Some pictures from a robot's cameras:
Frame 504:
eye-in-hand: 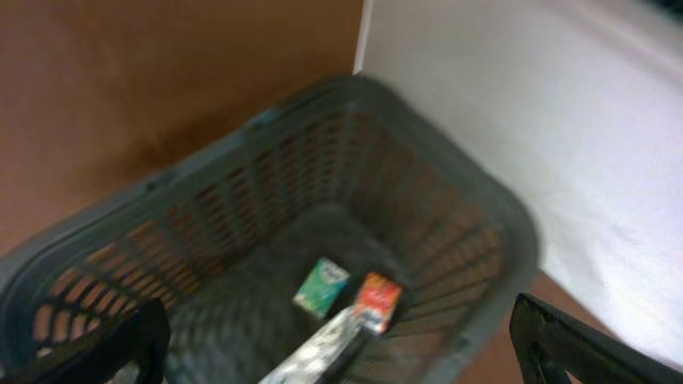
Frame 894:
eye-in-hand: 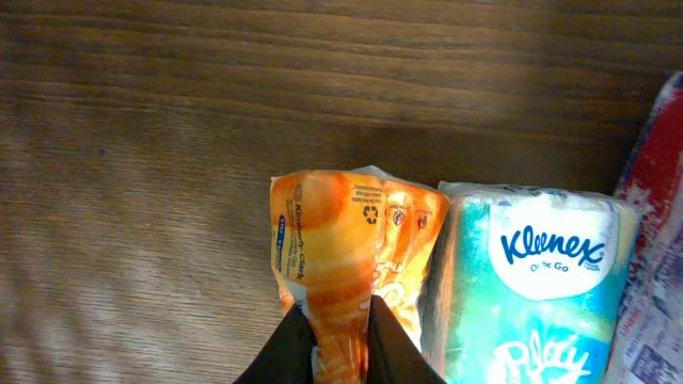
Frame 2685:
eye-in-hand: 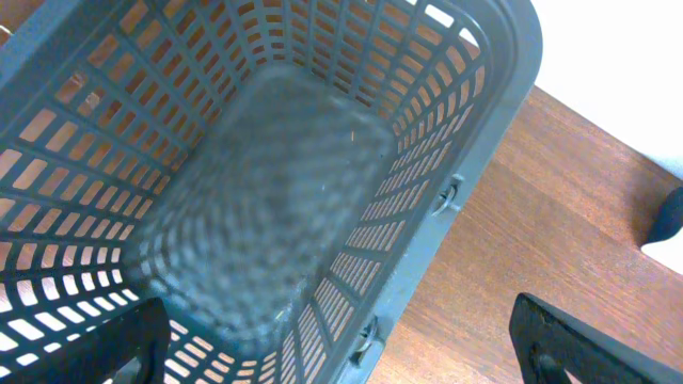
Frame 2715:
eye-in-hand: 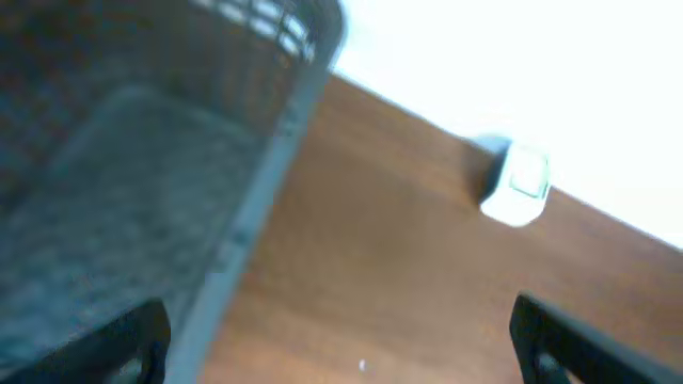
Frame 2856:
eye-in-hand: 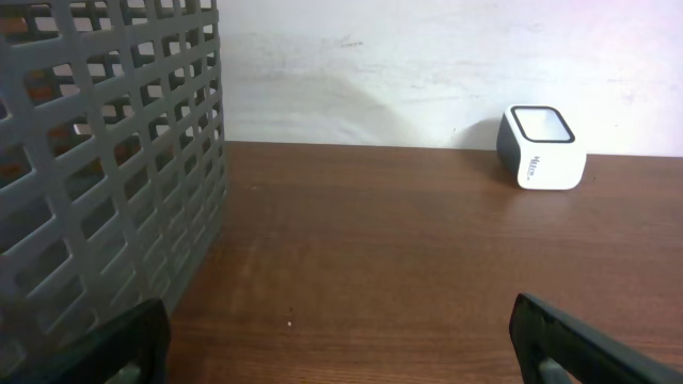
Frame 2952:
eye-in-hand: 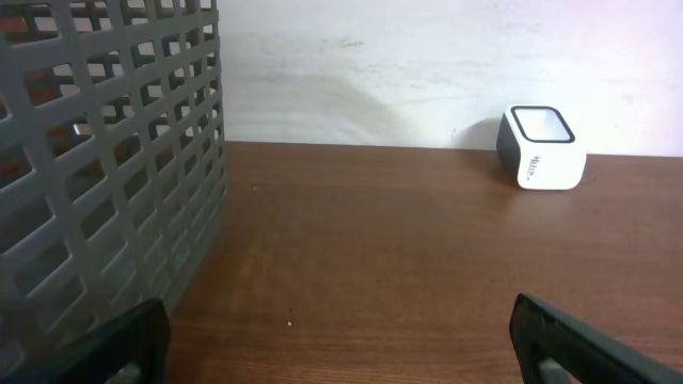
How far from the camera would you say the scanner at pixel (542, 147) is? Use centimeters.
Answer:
47.5
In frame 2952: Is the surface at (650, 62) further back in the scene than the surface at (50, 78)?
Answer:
Yes.
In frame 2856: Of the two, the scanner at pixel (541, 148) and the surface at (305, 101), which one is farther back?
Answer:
surface at (305, 101)
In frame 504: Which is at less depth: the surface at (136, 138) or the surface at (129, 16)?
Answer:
surface at (129, 16)
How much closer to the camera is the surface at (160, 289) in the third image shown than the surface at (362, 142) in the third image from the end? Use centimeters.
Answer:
17.3
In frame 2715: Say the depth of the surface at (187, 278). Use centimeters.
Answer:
42.7
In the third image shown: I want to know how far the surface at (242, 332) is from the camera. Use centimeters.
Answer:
43.9
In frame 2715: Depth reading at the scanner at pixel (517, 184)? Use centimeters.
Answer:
59.8
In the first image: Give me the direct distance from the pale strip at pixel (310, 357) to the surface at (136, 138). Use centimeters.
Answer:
35.9
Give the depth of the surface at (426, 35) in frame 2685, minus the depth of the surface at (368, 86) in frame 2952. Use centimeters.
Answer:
-24.8
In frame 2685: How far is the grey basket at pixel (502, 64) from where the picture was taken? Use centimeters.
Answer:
24.0
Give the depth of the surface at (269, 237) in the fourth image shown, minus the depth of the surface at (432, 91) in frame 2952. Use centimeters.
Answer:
-7.7
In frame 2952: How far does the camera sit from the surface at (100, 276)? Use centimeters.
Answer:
18.7
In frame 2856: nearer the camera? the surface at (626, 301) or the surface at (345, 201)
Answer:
surface at (626, 301)
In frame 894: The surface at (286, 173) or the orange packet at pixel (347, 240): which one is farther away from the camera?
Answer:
surface at (286, 173)
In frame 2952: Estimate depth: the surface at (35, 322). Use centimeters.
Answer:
14.7
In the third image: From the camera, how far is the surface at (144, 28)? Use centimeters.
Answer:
27.9
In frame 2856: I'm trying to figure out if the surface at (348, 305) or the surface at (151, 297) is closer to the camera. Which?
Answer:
surface at (151, 297)
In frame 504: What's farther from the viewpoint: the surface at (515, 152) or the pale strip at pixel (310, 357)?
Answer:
surface at (515, 152)
